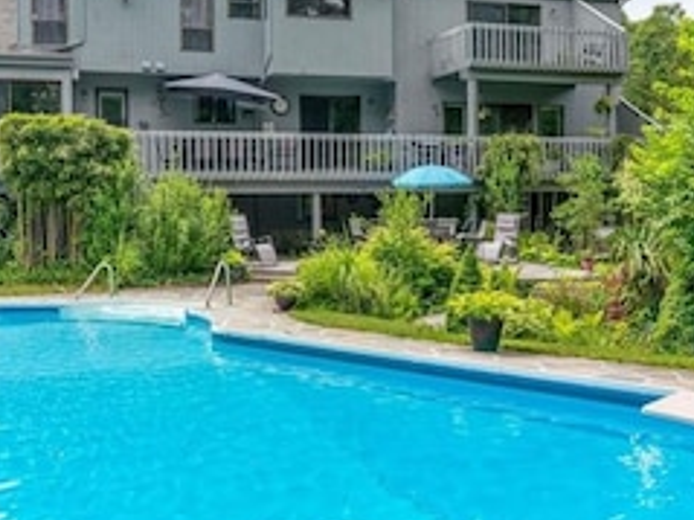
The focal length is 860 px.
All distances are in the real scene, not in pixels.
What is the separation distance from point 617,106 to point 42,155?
14428mm

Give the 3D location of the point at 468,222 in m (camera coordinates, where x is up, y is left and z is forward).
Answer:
(0.85, -2.54, 18.36)

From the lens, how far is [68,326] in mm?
11657

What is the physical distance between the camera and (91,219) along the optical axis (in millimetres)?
14531

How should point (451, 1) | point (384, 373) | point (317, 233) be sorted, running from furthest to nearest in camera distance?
point (451, 1), point (317, 233), point (384, 373)

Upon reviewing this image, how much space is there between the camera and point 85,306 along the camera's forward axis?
12147 mm

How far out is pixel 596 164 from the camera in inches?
750

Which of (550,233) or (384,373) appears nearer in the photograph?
(384,373)

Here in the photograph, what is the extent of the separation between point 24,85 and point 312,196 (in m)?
6.83

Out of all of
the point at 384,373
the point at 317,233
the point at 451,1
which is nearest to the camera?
the point at 384,373

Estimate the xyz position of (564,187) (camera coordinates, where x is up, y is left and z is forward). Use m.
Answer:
(1.67, -4.79, 19.35)

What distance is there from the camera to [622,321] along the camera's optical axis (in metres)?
10.1

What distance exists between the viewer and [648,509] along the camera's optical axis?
574cm

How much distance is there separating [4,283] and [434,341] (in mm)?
7764

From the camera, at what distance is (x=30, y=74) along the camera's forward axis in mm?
17523

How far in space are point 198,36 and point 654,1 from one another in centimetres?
2486

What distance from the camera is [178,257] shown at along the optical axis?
14667mm

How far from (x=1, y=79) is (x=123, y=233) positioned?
579cm

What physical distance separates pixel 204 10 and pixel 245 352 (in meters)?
11.8

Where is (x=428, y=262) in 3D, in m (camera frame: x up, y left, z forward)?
(-0.01, -1.11, 12.10)

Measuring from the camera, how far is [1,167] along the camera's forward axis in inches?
550

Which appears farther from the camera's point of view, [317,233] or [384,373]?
[317,233]
